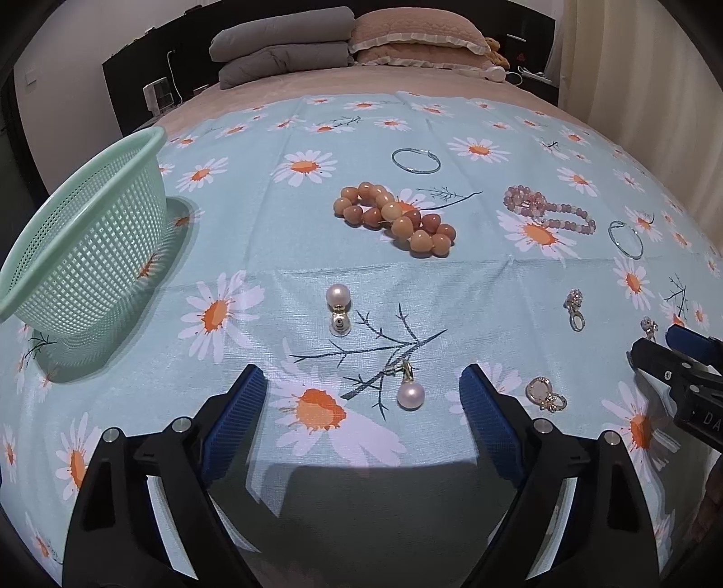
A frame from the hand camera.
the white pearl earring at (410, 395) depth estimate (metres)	0.108
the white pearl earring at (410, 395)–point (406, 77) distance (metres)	0.854
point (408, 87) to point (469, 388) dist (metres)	0.636
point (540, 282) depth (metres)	0.143
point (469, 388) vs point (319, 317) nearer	point (469, 388)
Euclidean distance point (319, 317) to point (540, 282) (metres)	0.130
